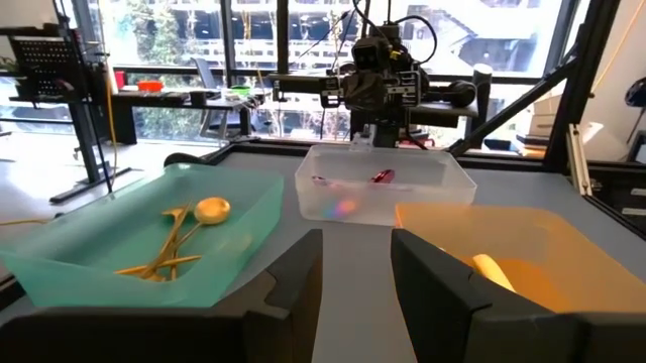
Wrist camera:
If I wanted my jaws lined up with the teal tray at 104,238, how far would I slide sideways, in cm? left 27.7 cm
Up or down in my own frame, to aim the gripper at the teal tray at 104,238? down
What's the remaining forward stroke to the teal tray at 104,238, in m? 0.245 m
